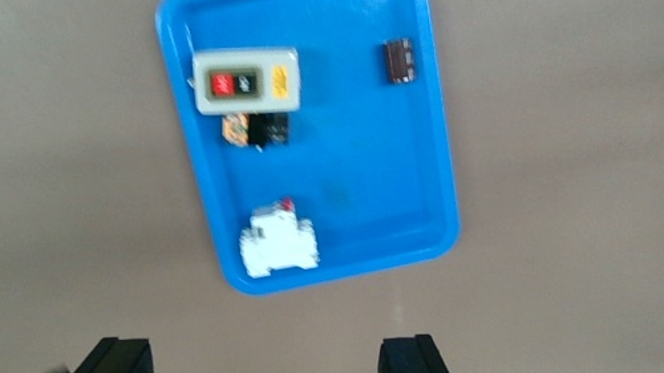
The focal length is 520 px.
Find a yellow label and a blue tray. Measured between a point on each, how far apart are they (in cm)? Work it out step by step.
Yellow label: pixel (278, 74), depth: about 48.8 cm
Blue tray: pixel (364, 165), depth: about 56.8 cm
Difference across the image: about 12.5 cm
Depth difference = 56.8 - 48.8 = 8.0 cm
Distance = sqrt(difference across the image^2 + depth difference^2) = sqrt(12.5^2 + 8.0^2) = 14.8 cm
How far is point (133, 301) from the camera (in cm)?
60.3
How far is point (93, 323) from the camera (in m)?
0.608
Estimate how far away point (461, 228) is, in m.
0.595
